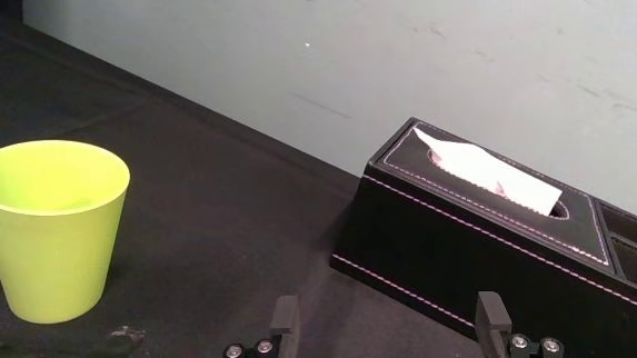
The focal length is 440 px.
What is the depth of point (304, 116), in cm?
76.3
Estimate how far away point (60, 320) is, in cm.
23.2
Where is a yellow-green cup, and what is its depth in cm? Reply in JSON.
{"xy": [56, 229], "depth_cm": 19.3}
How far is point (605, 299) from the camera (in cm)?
27.0
